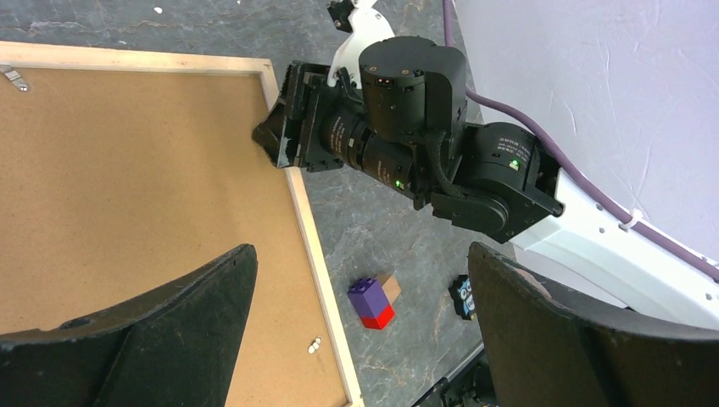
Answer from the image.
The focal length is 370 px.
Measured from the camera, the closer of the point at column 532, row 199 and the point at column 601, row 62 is the point at column 532, row 199.
